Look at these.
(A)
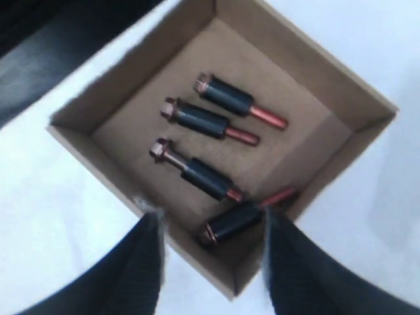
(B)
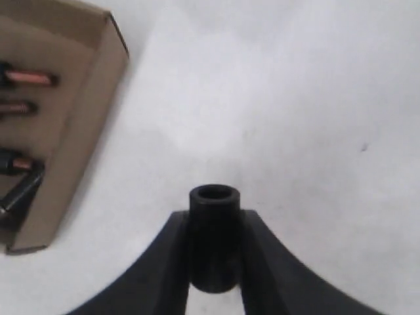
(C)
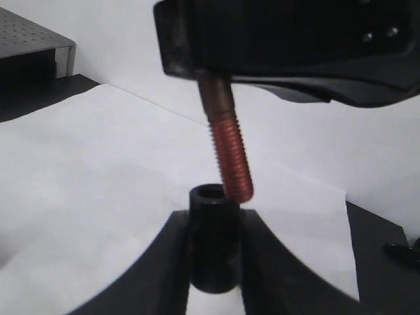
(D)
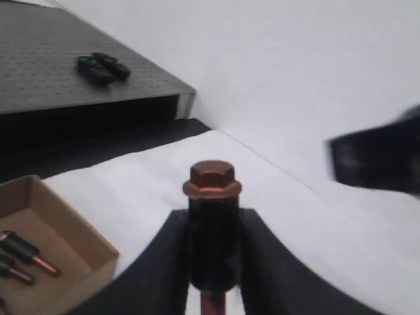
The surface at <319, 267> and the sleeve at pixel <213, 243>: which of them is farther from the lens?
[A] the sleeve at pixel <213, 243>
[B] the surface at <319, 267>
B
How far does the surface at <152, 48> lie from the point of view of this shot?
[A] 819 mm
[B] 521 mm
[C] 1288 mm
A
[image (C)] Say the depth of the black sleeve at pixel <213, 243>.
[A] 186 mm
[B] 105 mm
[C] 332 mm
B
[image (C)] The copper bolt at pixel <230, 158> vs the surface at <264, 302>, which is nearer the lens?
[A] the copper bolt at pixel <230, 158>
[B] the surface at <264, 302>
B
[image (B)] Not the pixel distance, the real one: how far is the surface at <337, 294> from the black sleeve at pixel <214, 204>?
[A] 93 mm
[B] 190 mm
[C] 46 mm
C
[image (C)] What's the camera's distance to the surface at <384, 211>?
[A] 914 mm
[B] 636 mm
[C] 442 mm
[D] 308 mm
B
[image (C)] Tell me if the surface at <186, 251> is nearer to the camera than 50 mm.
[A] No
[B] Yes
A
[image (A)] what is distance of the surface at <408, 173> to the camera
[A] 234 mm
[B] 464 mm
A
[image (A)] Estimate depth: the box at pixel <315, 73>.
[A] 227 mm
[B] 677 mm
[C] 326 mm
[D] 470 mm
A
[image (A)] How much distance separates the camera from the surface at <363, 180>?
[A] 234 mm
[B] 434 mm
A
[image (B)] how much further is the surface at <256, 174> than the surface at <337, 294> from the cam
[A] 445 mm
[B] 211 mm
B
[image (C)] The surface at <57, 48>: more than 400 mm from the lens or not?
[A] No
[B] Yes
B
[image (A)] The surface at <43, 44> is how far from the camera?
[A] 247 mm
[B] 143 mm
A
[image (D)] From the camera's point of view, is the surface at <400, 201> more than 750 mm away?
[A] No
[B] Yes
A
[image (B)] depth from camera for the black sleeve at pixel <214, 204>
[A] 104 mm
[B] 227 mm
A
